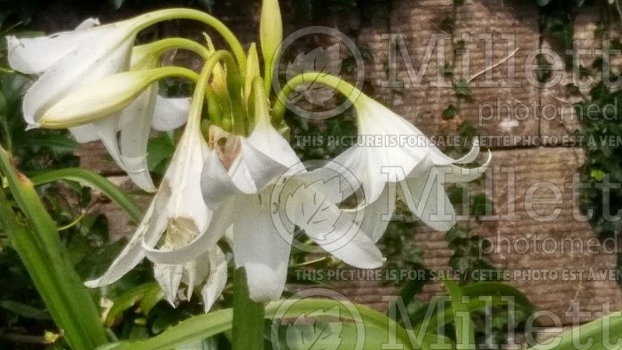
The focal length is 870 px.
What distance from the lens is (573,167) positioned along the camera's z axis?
7.63 ft

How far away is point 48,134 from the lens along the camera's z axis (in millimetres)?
1473

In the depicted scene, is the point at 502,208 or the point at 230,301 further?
the point at 502,208

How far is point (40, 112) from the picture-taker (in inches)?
27.4

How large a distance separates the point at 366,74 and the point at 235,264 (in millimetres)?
1578

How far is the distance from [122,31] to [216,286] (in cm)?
24

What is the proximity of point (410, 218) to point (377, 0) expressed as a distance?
21.7 inches

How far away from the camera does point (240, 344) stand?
0.74 meters

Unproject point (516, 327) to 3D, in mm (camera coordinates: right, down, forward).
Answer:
(540, 401, 2304)

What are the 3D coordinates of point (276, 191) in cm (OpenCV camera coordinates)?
(-3, 1, 71)

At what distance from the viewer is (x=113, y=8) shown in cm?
208

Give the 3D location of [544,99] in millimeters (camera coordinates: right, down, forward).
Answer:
(606, -196, 2298)

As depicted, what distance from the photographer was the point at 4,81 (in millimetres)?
1424

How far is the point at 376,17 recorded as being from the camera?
221 centimetres

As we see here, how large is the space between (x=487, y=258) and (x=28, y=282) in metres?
1.25

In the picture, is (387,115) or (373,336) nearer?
(387,115)

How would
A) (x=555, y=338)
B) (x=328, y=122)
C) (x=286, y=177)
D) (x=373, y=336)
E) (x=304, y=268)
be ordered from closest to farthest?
1. (x=286, y=177)
2. (x=555, y=338)
3. (x=373, y=336)
4. (x=304, y=268)
5. (x=328, y=122)

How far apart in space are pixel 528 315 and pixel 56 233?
100cm

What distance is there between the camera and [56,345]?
51.2 inches

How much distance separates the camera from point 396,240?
2.24 m

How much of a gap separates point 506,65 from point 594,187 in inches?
15.7

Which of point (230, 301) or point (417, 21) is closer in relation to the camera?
point (230, 301)

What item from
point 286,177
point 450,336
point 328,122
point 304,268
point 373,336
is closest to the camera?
point 286,177
